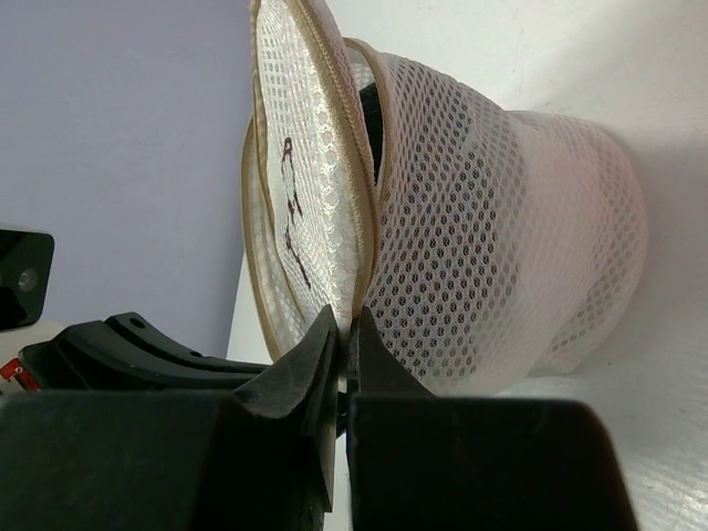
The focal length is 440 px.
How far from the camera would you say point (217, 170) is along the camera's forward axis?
0.73m

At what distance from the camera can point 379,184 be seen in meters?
0.13

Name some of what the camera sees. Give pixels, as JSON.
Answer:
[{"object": "mesh wall", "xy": [476, 210]}]

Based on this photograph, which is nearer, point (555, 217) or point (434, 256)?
point (434, 256)

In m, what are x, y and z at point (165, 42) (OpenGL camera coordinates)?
(-0.312, 0.349, -0.680)

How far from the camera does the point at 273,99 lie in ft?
0.48

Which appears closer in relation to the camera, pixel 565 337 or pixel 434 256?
pixel 434 256

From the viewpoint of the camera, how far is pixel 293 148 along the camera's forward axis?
13.9 cm

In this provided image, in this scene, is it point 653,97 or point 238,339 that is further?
point 238,339

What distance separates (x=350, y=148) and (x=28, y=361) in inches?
5.40

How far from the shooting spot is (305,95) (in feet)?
0.40

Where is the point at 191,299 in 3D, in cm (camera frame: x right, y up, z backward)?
(-28.3, -6.0, -71.8)

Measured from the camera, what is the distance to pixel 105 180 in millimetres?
642

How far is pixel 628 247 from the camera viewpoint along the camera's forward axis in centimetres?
20.3

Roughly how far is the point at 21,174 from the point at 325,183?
665mm

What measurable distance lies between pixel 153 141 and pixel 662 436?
0.72 meters

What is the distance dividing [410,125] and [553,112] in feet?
0.56

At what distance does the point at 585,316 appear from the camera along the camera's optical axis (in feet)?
0.68
